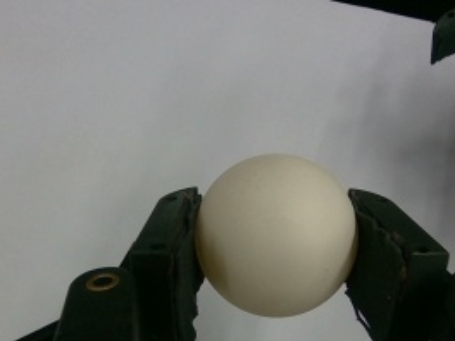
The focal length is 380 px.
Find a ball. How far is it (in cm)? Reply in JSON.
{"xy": [276, 223], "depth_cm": 7.2}
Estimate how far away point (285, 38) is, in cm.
31.3
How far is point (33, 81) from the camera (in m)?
0.28
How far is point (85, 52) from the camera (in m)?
0.30
